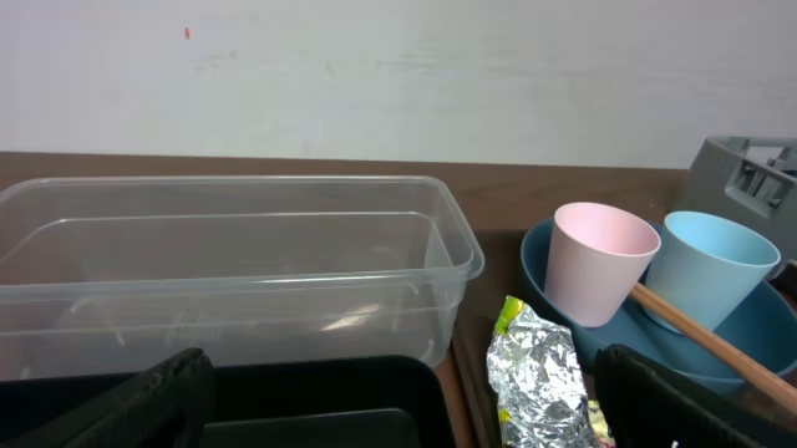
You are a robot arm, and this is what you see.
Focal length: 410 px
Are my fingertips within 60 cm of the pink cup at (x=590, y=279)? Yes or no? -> yes
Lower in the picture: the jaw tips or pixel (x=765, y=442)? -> pixel (x=765, y=442)
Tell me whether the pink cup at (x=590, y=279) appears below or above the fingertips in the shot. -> above
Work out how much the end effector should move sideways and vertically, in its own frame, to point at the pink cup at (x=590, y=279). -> 13.9 cm to the right and 9.4 cm down
